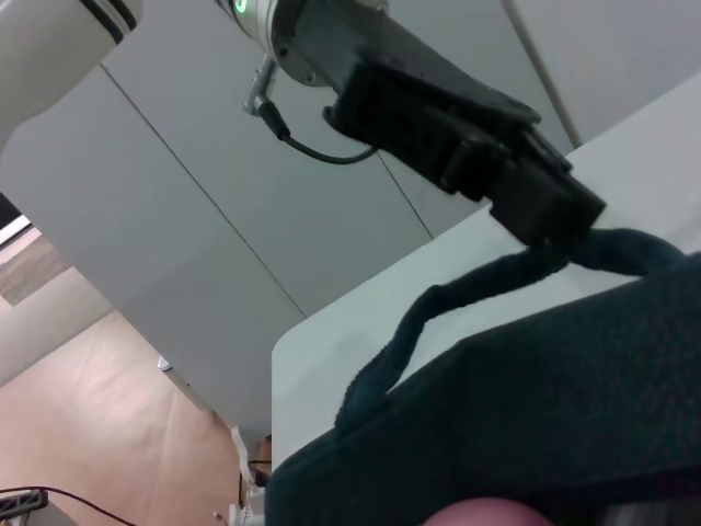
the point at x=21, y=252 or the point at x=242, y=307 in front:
the point at x=242, y=307
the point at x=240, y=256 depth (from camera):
1.54 m
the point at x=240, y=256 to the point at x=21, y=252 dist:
4.54 m
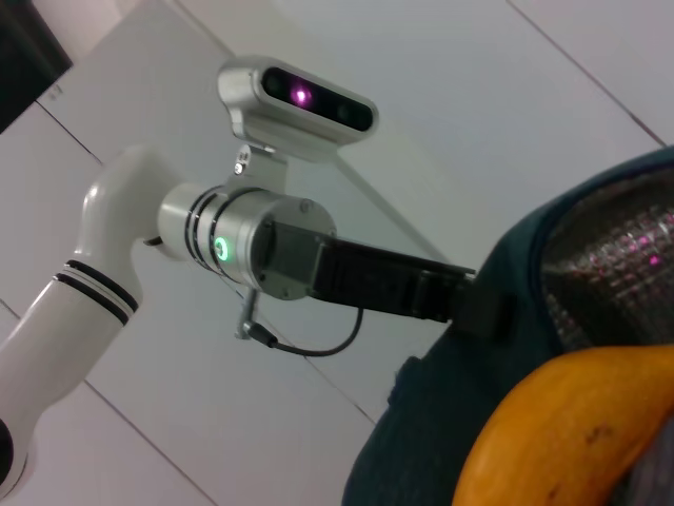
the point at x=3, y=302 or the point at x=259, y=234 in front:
the point at x=259, y=234
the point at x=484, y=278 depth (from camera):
0.24 m
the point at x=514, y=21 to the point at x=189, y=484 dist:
1.14 m
